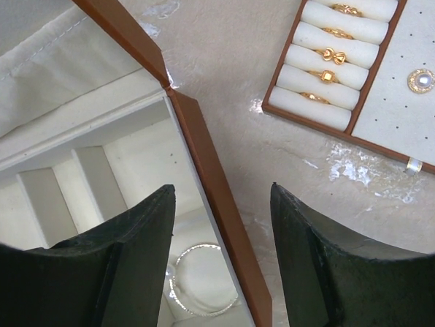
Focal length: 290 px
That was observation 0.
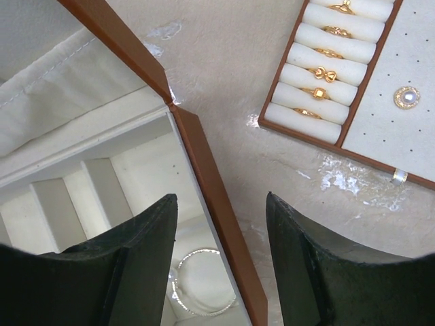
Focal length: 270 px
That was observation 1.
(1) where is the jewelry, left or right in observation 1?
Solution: right
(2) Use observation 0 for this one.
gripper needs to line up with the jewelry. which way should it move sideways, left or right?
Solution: right
